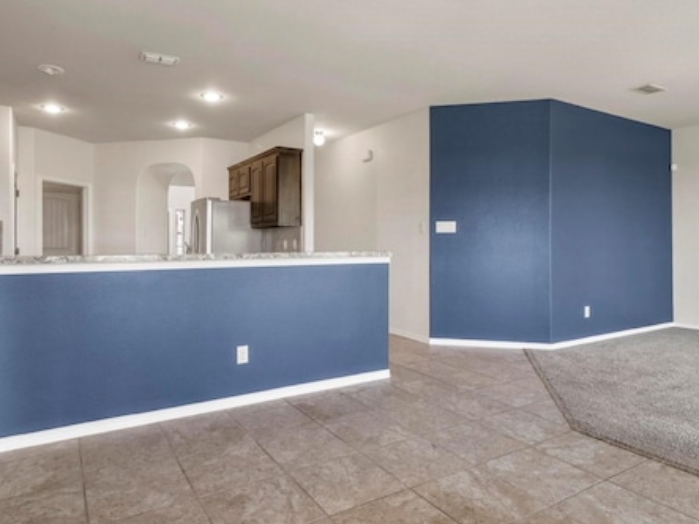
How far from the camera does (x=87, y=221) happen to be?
21.9 feet

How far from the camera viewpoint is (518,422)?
2895mm

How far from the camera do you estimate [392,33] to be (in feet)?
10.5

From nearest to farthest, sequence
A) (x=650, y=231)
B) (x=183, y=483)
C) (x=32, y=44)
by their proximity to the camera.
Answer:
(x=183, y=483) → (x=32, y=44) → (x=650, y=231)

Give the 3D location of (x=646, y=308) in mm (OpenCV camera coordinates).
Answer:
(3592, 559, 5743)

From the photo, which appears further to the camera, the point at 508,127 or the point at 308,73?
the point at 508,127

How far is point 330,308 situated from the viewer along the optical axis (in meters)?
3.60

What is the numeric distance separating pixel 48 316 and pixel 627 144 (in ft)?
19.3

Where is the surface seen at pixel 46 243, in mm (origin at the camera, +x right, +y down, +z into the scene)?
(-4686, -286, 7373)

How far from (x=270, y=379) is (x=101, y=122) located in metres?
4.03

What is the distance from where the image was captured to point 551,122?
186 inches

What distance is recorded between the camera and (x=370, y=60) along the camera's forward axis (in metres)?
3.69

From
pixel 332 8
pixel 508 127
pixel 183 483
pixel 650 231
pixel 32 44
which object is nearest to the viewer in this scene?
pixel 183 483

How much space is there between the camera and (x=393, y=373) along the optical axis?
13.0 ft

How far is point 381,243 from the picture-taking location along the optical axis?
5732mm

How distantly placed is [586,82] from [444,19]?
195 centimetres

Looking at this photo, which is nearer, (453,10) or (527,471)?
(527,471)

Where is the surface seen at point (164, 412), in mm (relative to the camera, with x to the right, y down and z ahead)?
(-1127, 919, 2935)

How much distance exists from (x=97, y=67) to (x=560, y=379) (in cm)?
446

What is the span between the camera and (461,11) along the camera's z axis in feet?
9.43

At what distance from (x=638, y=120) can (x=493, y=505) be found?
17.2ft

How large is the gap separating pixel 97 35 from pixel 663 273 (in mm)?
6508
